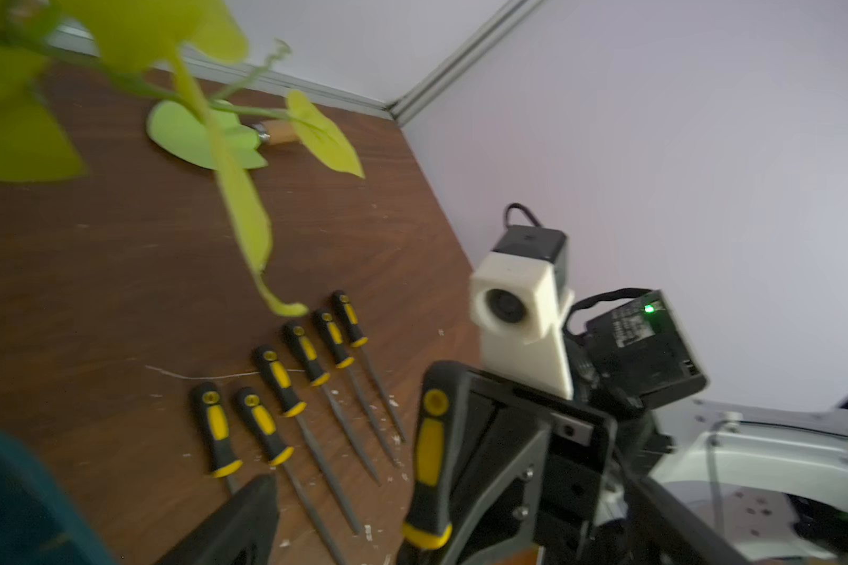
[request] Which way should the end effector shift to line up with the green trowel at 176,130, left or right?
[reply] Left
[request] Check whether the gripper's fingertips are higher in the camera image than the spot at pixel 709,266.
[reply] No
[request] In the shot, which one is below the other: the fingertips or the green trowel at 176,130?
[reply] The fingertips
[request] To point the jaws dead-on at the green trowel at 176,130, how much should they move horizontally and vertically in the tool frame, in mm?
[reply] 244 mm to the left, 56 mm up
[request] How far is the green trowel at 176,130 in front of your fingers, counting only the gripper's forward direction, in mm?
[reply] About 282 mm
